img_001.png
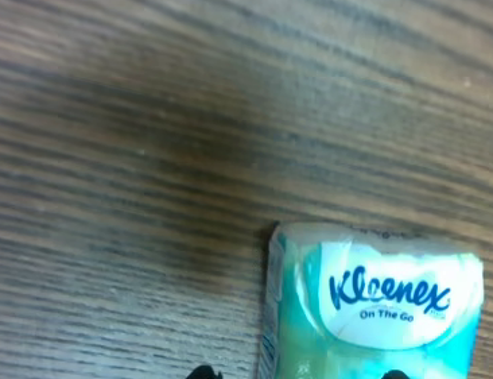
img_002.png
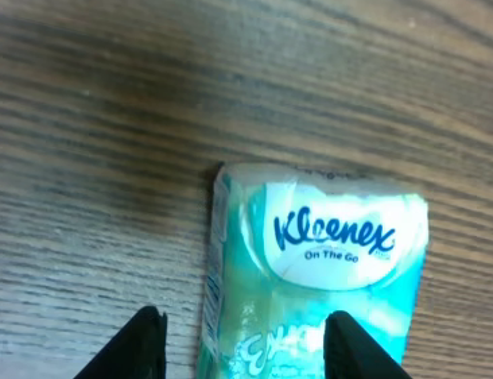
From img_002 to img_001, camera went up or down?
up
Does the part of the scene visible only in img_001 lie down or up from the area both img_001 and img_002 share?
up
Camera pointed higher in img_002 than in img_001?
no
